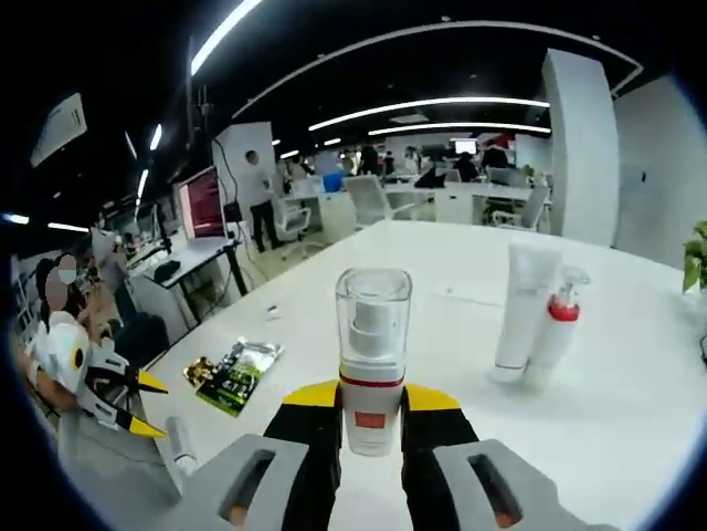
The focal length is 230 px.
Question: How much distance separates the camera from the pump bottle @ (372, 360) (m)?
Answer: The camera is 0.09m from the pump bottle @ (372, 360).

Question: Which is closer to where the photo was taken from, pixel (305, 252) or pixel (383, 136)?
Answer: That would be pixel (305, 252).

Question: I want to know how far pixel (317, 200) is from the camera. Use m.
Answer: Roughly 2.93m from the viewpoint.

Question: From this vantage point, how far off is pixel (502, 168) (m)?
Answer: Its depth is about 2.98m.

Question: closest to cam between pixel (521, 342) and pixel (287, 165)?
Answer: Pixel (521, 342).

